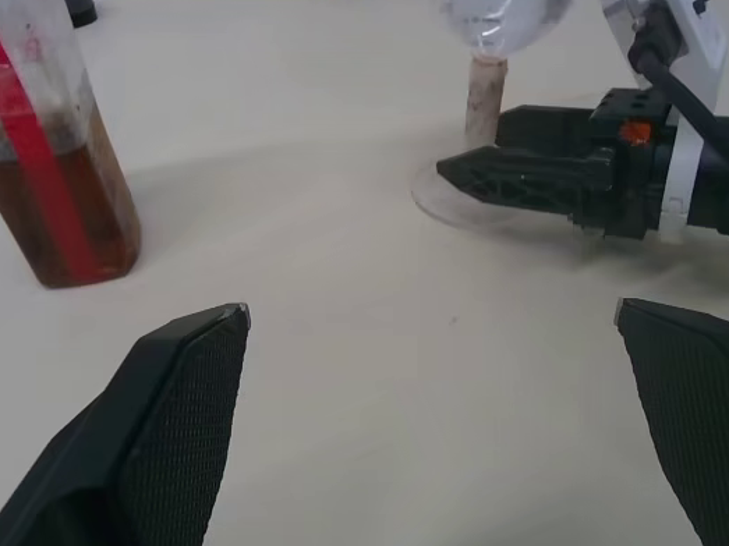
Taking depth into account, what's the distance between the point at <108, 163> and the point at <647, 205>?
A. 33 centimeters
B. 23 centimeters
B.
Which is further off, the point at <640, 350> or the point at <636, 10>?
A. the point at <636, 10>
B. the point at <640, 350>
A.
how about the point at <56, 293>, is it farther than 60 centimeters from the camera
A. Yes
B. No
B.
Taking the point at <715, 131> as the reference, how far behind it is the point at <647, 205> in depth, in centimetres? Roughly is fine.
4 centimeters.
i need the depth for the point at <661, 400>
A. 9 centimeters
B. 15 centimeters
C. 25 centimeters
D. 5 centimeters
A.
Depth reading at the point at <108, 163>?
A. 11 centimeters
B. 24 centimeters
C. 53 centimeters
B.
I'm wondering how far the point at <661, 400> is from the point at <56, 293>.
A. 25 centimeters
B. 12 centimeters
A.
